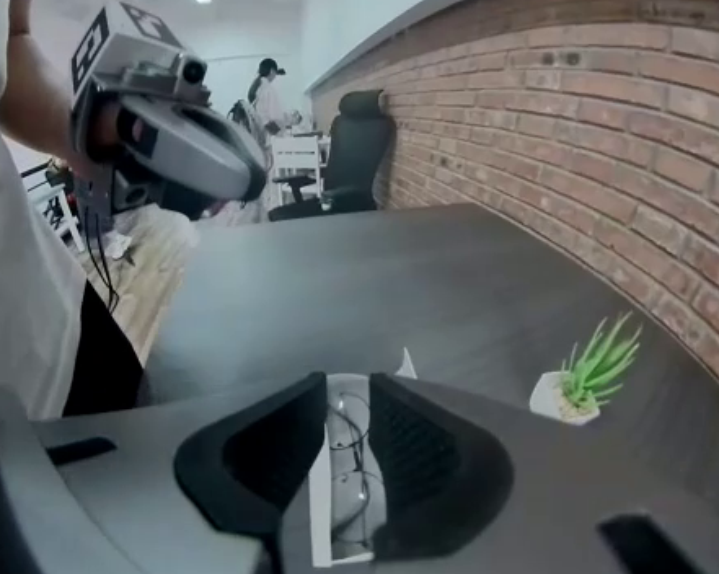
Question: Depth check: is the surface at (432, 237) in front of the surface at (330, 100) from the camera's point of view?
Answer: yes

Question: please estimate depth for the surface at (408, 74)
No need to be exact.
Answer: 90 centimetres

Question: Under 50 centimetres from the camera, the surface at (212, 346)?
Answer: yes

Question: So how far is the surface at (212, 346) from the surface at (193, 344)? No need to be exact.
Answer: 3 centimetres

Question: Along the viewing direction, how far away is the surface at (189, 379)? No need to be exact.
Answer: 24 centimetres

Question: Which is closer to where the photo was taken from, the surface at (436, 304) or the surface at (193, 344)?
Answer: the surface at (193, 344)

